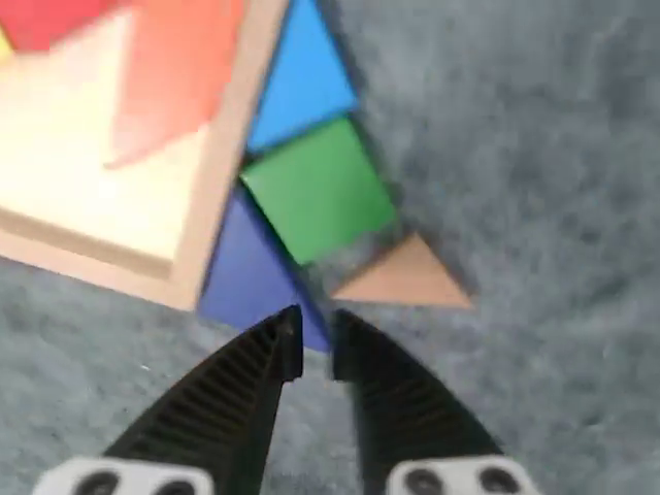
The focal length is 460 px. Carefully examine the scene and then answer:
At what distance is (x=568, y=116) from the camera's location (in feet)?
0.45

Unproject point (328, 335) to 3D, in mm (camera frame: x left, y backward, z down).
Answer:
(4, -160, 30)

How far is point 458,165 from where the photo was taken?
5.64 inches

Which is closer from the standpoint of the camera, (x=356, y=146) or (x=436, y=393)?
(x=436, y=393)

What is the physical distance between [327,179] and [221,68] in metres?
0.04

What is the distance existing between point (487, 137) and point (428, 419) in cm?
8.8

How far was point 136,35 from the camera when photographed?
0.12 m

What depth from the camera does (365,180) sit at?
137 millimetres

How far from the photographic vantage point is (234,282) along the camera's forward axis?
148mm

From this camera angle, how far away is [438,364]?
0.560ft

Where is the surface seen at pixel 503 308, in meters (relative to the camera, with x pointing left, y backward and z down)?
(-0.057, -0.161, 0.021)

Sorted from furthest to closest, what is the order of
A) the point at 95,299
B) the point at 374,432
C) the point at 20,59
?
the point at 95,299 → the point at 20,59 → the point at 374,432

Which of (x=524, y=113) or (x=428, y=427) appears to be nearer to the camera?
(x=428, y=427)

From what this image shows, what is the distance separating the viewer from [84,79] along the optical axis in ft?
0.43

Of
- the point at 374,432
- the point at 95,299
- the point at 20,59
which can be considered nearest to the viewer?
the point at 374,432

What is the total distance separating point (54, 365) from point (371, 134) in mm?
142

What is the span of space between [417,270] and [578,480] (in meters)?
0.12

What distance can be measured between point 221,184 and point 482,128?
7.9cm

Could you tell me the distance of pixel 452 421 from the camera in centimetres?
8.7

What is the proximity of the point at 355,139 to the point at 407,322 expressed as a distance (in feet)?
0.22

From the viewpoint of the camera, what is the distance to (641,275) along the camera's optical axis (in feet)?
0.51

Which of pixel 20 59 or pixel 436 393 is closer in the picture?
pixel 436 393

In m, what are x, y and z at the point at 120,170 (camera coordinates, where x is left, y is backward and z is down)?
(0.066, -0.141, -0.023)
